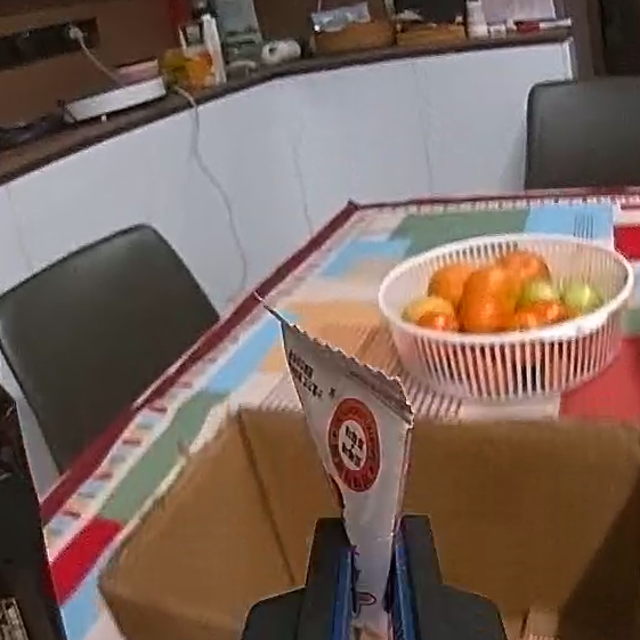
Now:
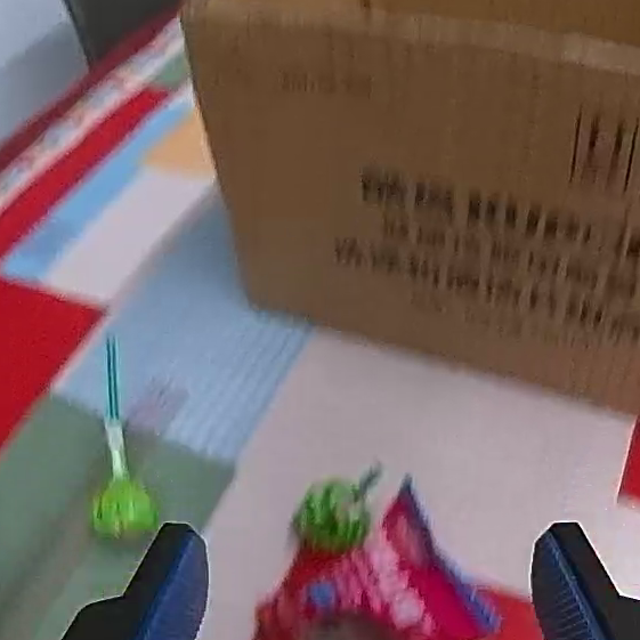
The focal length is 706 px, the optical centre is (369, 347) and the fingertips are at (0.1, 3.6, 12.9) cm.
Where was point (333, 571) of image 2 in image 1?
out of view
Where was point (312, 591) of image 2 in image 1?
out of view
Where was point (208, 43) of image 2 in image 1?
[123, 609]
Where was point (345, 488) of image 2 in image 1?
out of view
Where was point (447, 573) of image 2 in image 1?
out of view
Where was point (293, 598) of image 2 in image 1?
out of view
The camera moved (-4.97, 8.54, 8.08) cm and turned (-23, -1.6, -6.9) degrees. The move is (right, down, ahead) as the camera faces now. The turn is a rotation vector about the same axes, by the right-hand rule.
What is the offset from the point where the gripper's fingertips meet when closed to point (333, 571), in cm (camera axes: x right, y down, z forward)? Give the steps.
Same point in image 1: out of view, so can't triangulate
Depth by eye ~ 20.5 cm
Right of the camera ~ -1.1 cm
Down from the camera ~ 6.8 cm
Offset = (right, down, depth) - fingertips = (-1.1, 6.8, 20.5) - (0.1, 3.6, 12.9) = (-1.2, 3.2, 7.6) cm
Between the fingers? no
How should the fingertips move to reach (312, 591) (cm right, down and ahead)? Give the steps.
Same point in image 1: out of view, so can't triangulate
Depth by eye ~ 20.4 cm
Right of the camera ~ -1.7 cm
Down from the camera ~ 7.4 cm
Offset = (right, down, depth) - fingertips = (-1.7, 7.4, 20.4) - (0.1, 3.6, 12.9) = (-1.8, 3.8, 7.5) cm
Between the fingers? no
